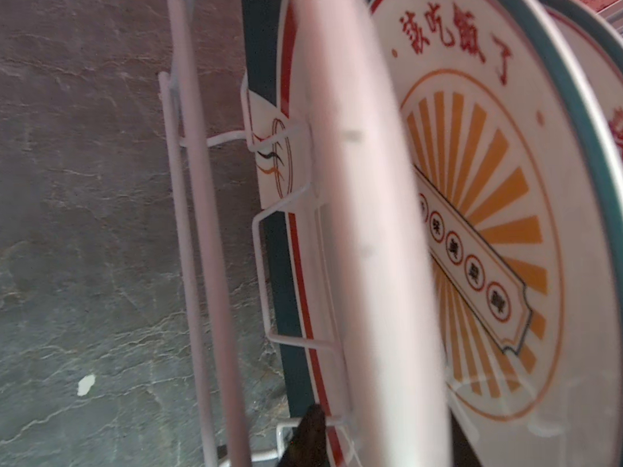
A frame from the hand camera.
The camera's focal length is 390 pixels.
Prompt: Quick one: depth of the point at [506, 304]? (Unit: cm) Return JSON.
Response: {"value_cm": 9.5}

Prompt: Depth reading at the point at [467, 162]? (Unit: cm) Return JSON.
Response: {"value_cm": 10.3}

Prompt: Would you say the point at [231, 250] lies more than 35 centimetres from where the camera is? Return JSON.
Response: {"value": false}

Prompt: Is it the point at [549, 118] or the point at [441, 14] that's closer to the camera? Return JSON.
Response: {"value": "point at [549, 118]"}

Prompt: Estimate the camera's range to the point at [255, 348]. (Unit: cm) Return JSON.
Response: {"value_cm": 21.4}

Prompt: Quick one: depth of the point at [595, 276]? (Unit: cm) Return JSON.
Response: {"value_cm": 6.2}

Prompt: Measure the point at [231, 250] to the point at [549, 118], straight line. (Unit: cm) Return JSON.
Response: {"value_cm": 17.4}

